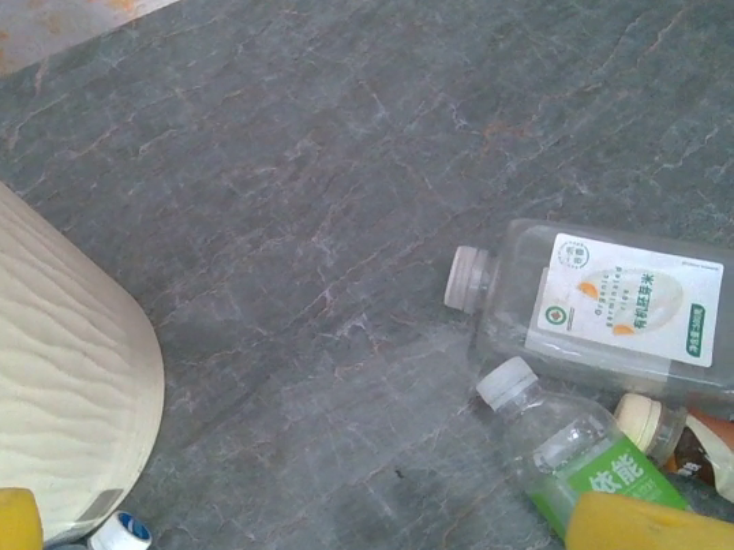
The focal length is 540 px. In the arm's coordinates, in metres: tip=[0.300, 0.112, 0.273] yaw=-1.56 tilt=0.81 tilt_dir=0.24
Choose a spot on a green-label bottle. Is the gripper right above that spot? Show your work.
Green-label bottle: at (570, 463)
Spot straight below the gripper: (401, 503)
Error right in the picture ≈ 0.090 m
Error up in the picture ≈ 0.019 m
Picture right, in the arm's axes = (cos(yaw), sin(yaw)) = (cos(-1.56), sin(-1.56)) = (0.011, -1.000)
Picture up, in the arm's axes = (-sin(yaw), cos(yaw)) = (1.000, 0.011)
Move = error right × picture right + error up × picture up = 0.090 × (0.011, -1.000) + 0.019 × (1.000, 0.011) = (0.020, -0.090) m
New position = tip + move = (0.300, 0.112) + (0.020, -0.090) = (0.320, 0.022) m
Length of the move = √(0.020² + (-0.090)²) = 0.092 m
Lined up (within 0.02 m)? 0.092 ≥ 0.02, so no
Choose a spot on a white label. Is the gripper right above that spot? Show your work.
White label: at (611, 313)
Spot straight below the gripper: (401, 503)
Error right in the picture ≈ 0.124 m
Error up in the picture ≈ 0.099 m
Picture right, in the arm's axes = (cos(yaw), sin(yaw)) = (cos(-1.56), sin(-1.56)) = (0.011, -1.000)
Picture up, in the arm's axes = (-sin(yaw), cos(yaw)) = (1.000, 0.011)
Move = error right × picture right + error up × picture up = 0.124 × (0.011, -1.000) + 0.099 × (1.000, 0.011) = (0.100, -0.123) m
New position = tip + move = (0.300, 0.112) + (0.100, -0.123) = (0.400, -0.011) m
Length of the move = √(0.100² + (-0.123)²) = 0.159 m
Lined up (within 0.02 m)? 0.159 ≥ 0.02, so no
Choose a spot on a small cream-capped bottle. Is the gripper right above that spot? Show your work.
Small cream-capped bottle: at (652, 429)
Spot straight below the gripper: (401, 503)
Error right in the picture ≈ 0.139 m
Error up in the picture ≈ 0.037 m
Picture right, in the arm's axes = (cos(yaw), sin(yaw)) = (cos(-1.56), sin(-1.56)) = (0.011, -1.000)
Picture up, in the arm's axes = (-sin(yaw), cos(yaw)) = (1.000, 0.011)
Move = error right × picture right + error up × picture up = 0.139 × (0.011, -1.000) + 0.037 × (1.000, 0.011) = (0.039, -0.139) m
New position = tip + move = (0.300, 0.112) + (0.039, -0.139) = (0.339, -0.027) m
Length of the move = √(0.039² + (-0.139)²) = 0.144 m
Lined up (within 0.02 m)? 0.144 ≥ 0.02, so no
